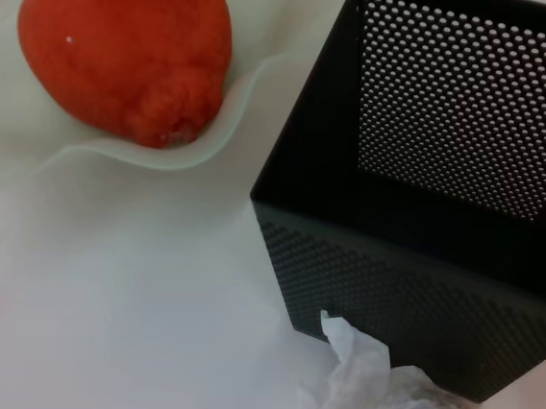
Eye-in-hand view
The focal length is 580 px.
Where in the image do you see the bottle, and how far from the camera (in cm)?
Not in the image.
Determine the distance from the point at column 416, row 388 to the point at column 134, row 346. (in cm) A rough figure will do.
~10 cm.
